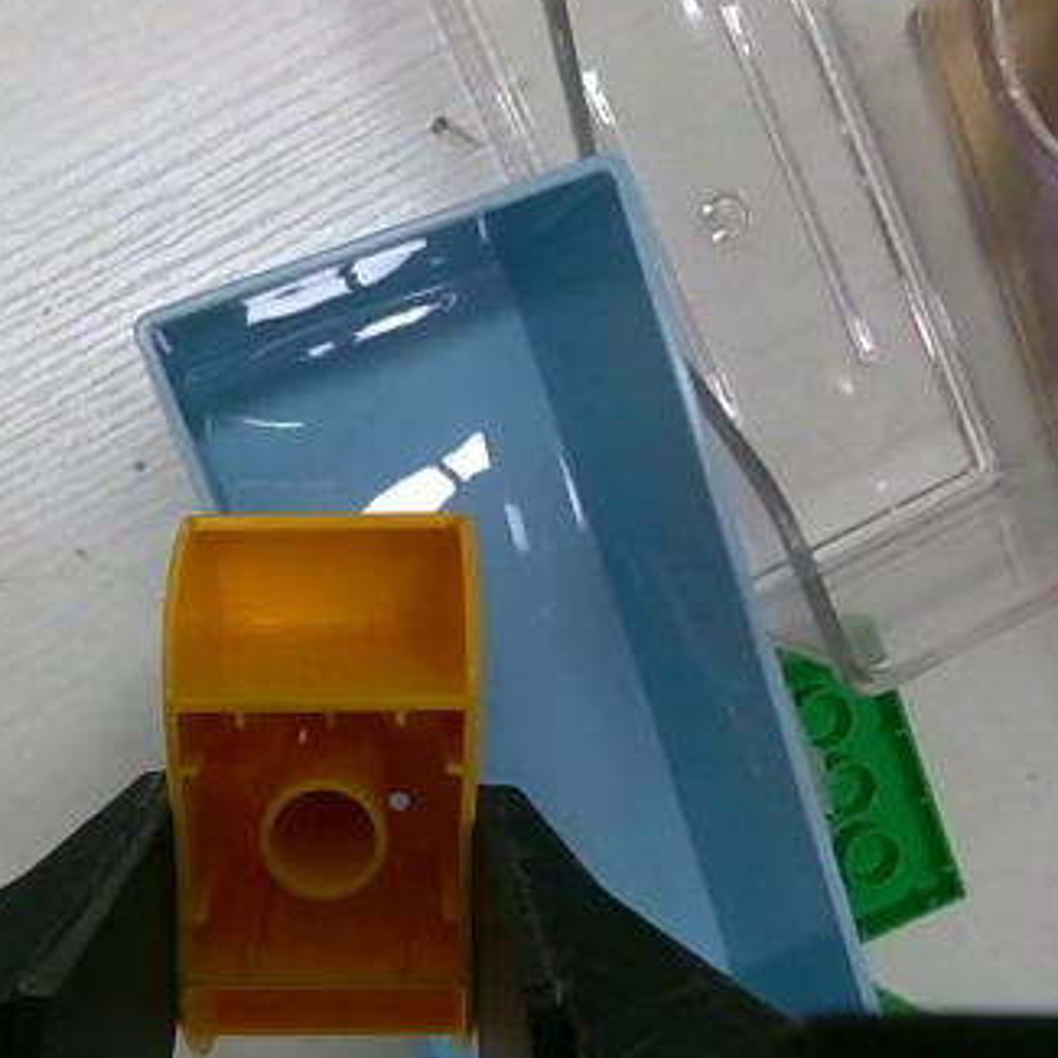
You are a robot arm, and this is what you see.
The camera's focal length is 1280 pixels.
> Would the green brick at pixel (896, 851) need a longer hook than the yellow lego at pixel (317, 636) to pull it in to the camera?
Yes.
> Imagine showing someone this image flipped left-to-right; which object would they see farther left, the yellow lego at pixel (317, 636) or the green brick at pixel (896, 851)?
The green brick.
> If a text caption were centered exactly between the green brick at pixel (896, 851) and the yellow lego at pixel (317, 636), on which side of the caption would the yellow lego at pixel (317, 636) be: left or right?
Left.
